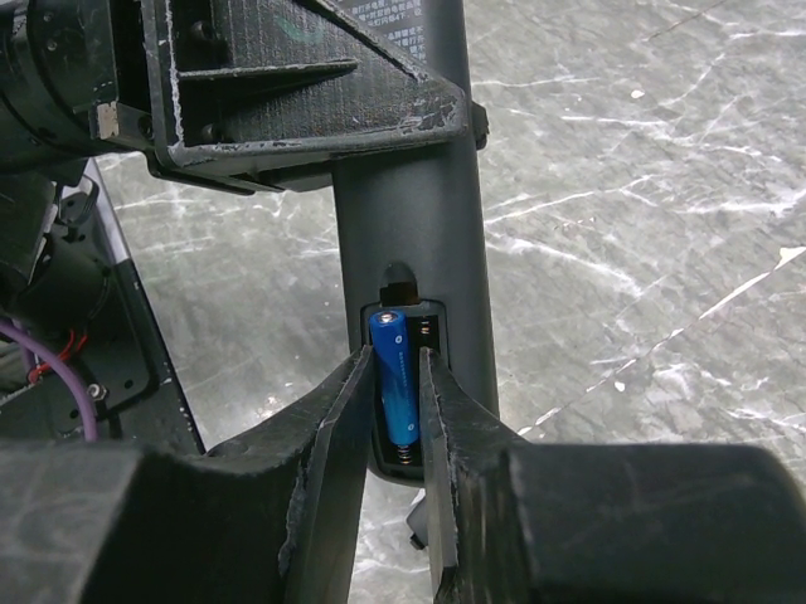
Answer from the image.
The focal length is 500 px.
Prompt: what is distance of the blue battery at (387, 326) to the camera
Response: About 5.4 inches.

